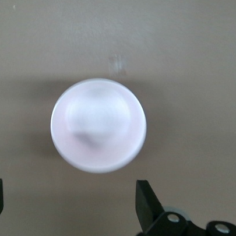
**Question:** How close are the fingertips to the pink bowl at pixel [98, 125], distance-wise in cm?
**Answer:** 16.7 cm

